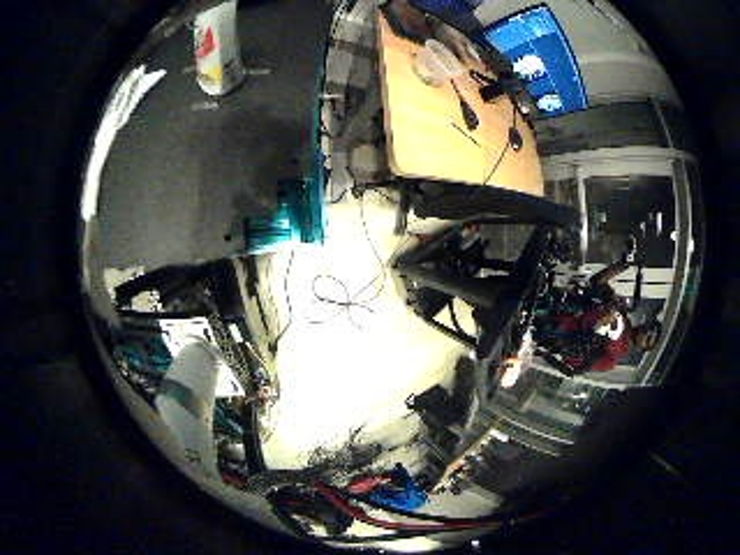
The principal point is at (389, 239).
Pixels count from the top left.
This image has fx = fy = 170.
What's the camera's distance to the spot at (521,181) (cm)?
68.1 centimeters
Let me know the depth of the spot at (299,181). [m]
0.216 meters
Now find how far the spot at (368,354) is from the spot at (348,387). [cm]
34.6 centimeters
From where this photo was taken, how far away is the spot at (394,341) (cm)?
129.0 centimeters
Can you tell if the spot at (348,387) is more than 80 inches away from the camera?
nope
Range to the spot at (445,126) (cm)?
37.9 centimeters
